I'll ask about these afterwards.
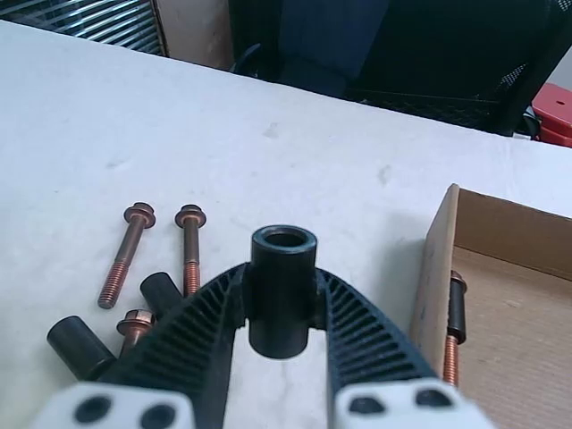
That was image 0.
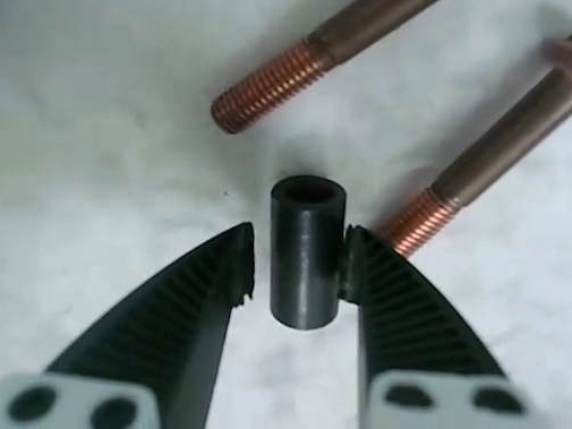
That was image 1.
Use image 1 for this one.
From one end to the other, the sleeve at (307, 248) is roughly 37 mm.
